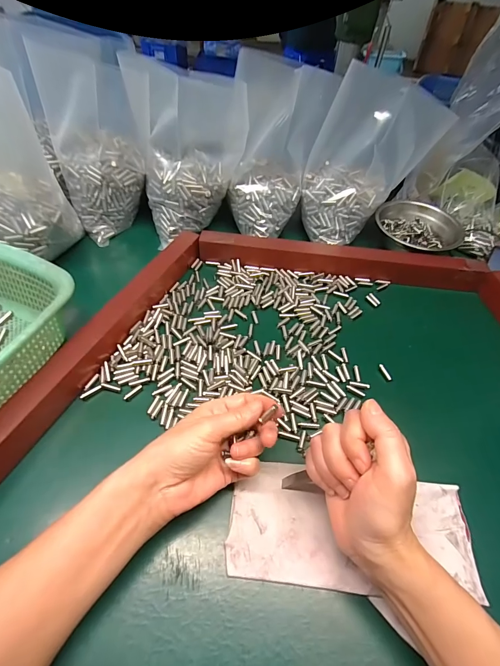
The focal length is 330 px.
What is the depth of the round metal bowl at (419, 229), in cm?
50.7
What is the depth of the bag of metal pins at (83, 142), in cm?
45.9
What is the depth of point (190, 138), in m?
0.42
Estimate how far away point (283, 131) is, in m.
0.40
